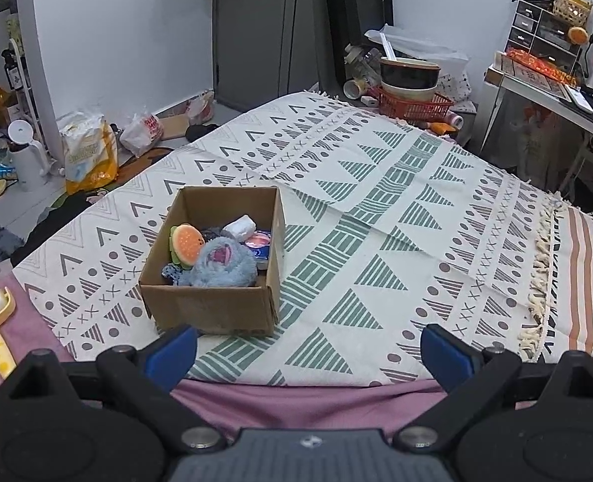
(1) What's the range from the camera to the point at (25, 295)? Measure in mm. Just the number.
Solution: 486
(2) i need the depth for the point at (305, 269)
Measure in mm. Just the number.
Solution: 552
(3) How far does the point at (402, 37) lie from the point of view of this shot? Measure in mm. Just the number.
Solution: 1032
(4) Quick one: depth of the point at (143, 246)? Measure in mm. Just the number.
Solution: 581
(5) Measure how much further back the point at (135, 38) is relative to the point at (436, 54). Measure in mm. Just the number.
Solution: 425
